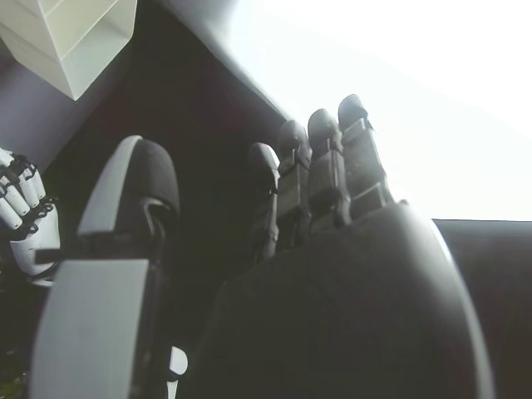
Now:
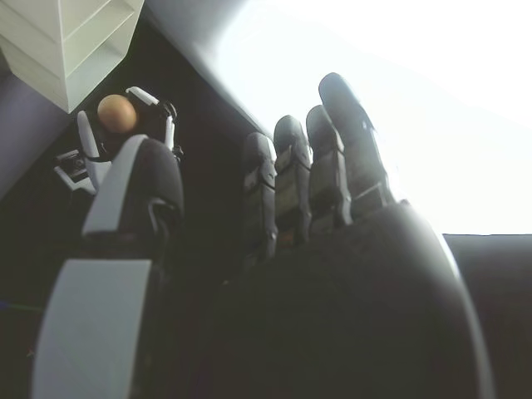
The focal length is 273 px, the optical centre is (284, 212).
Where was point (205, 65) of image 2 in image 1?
[218, 43]
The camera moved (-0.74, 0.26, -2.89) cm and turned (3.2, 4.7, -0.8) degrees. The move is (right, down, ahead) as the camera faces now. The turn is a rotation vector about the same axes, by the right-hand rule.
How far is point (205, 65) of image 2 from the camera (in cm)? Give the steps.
Same point in image 1: (218, 43)
Lens distortion: small
Without the rotation = (218, 43) rotated by (-3.2, -4.7, 0.8) degrees = (199, 59)
Disparity in x = 199 − 205 = -6 px, too small to triangulate
Depth by eye ≈ 64.7 cm
